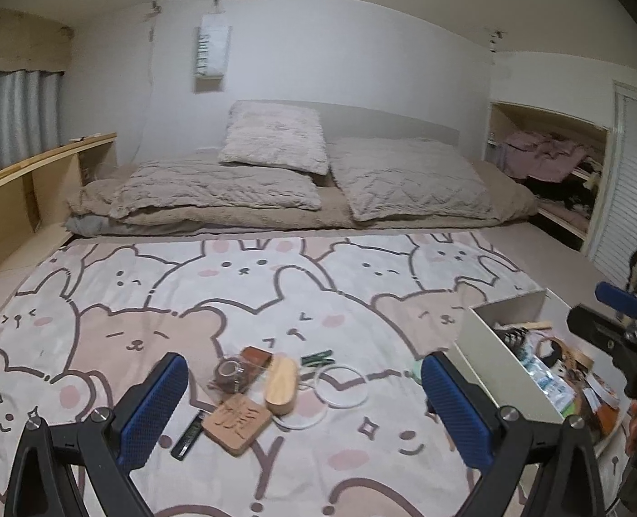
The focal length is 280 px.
**Is the spot at x=309, y=78 farther from the camera than the brown pouch located at x=255, y=356, or is it the other way around?**
The spot at x=309, y=78.

**Is the spot at x=189, y=134 farther from the camera than the green clip located at x=316, y=357, or is it the other way around?**
The spot at x=189, y=134.

**Is the bear-and-rabbit blanket located at x=260, y=291 farther from the camera than the carved wooden tile located at x=237, y=422, or is it the other way around?**
The bear-and-rabbit blanket.

**Is the black stick located at x=188, y=433 farther from the camera than the white box located at x=493, y=350, or is it the other way around?**
The white box.

**Is the spot at x=405, y=420 farther from the camera than the spot at x=193, y=145, or is it the other way around?**
The spot at x=193, y=145.

**Is the spot at x=80, y=250 farther from the camera than the oval wooden block located at x=282, y=386, or is it the other way around?**
The spot at x=80, y=250.

